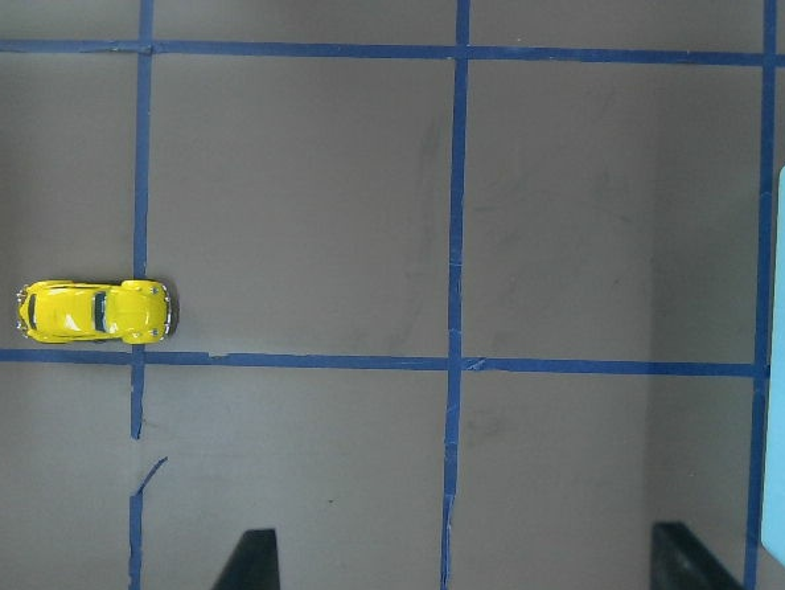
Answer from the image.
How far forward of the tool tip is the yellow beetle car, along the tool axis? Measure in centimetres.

28.9

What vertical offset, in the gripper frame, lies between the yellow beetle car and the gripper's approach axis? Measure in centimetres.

up: 3.6

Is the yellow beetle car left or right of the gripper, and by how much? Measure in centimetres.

left: 27.0

